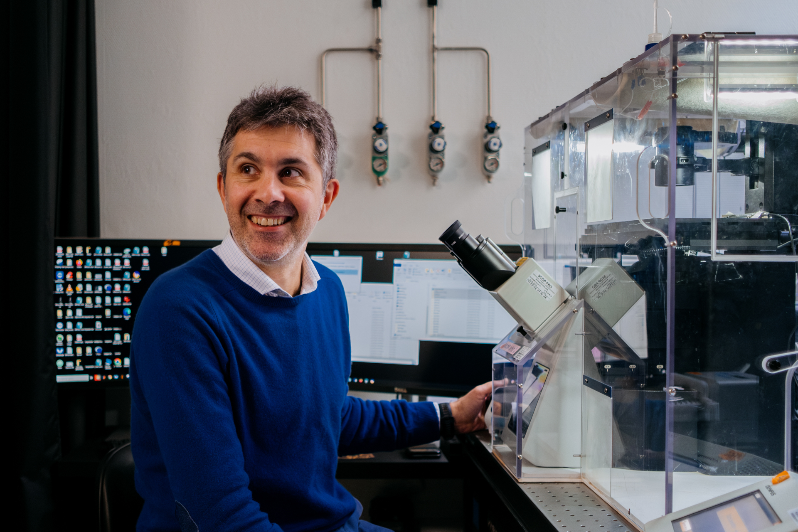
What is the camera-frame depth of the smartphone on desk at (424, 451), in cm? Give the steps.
Opposite edges: (404, 451), (440, 451)
True size across the view ≈ 10.1 cm
Size in the image = 440 − 404 = 36 px
Focal length ≈ 500 px
Depth = focal length × true size / size in the image = 500 × 10.1 / 36 = 140.3 cm
